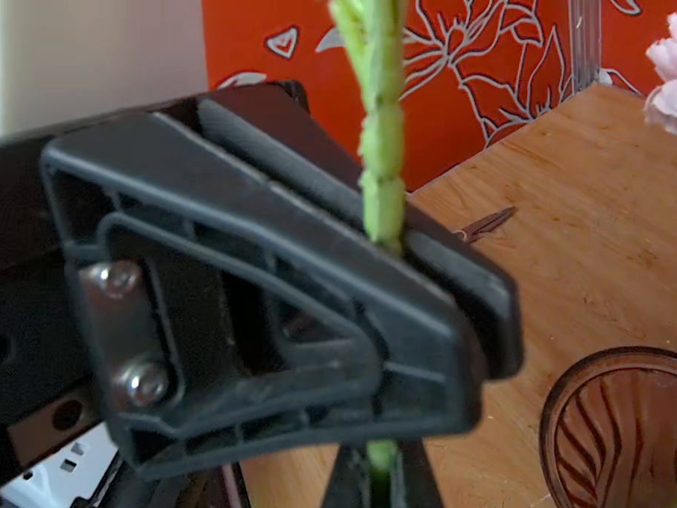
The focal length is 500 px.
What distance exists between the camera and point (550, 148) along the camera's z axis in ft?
2.289

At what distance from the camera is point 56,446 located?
0.389ft

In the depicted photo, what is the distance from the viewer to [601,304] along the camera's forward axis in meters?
0.513

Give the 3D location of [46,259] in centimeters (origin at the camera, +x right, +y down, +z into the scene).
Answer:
(-5.6, 0.0, 10.4)

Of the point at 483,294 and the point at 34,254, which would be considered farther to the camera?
the point at 34,254

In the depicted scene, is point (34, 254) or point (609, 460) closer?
point (34, 254)

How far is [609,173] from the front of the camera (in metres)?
0.627

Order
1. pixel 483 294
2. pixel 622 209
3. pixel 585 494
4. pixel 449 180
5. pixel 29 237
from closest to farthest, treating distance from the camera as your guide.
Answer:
pixel 483 294 → pixel 29 237 → pixel 585 494 → pixel 622 209 → pixel 449 180

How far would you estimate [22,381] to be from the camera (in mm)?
110

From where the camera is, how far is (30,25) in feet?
0.310

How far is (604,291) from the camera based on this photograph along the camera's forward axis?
522 millimetres

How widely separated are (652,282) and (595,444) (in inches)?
13.24

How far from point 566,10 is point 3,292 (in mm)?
857

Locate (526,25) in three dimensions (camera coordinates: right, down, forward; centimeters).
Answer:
(30.0, -33.9, 72.5)

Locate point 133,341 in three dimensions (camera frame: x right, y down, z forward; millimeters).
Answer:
(-39, 15, 106)

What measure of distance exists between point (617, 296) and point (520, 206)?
0.565 ft

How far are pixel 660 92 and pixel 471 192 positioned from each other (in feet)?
1.758

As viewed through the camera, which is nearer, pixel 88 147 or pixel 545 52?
pixel 88 147

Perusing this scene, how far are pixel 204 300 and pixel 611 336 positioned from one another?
1.601 feet

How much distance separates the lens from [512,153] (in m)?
0.718

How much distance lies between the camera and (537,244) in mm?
591

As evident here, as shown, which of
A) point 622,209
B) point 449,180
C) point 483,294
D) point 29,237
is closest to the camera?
point 483,294

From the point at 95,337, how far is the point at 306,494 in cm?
43.1
